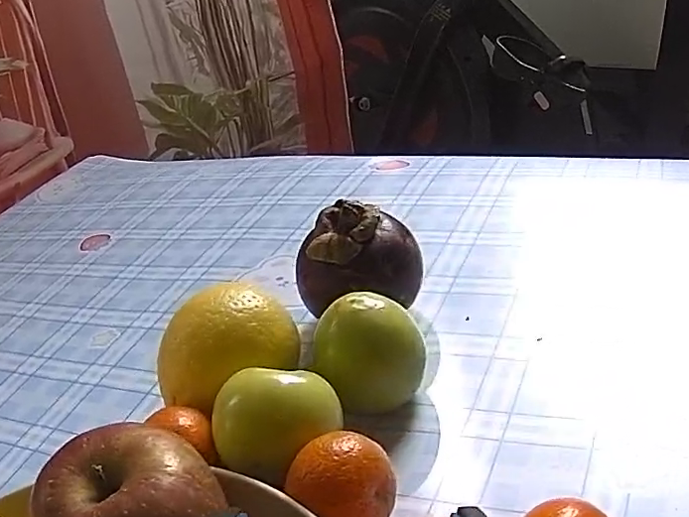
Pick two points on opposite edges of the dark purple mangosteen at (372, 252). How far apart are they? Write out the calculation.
Actual size ≈ 5.7 cm
Edges: (295, 261), (419, 248)
Size in pixels = sqrt((419 - 295)^2 + (261 - 248)^2) = 125 px
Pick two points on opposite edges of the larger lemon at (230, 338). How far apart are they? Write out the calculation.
Actual size ≈ 6.0 cm
Edges: (158, 379), (286, 307)
Size in pixels = sqrt((286 - 158)^2 + (379 - 307)^2) = 147 px
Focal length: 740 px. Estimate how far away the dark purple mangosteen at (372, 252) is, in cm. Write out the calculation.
Distance = focal length * actual size / size in pixels = 740 * 5.7 / 125 = 33.7 cm
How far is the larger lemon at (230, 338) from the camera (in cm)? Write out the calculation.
Distance = focal length * actual size / size in pixels = 740 * 6.0 / 147 = 30.2 cm
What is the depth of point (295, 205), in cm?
50.6
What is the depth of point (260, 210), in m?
0.508
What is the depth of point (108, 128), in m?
1.035
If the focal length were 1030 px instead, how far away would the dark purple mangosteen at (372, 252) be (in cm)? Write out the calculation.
Distance = focal length * actual size / size in pixels = 1030 * 5.7 / 125 = 47.0 cm
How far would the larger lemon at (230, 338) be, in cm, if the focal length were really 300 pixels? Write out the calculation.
Distance = focal length * actual size / size in pixels = 300 * 6.0 / 147 = 12.2 cm
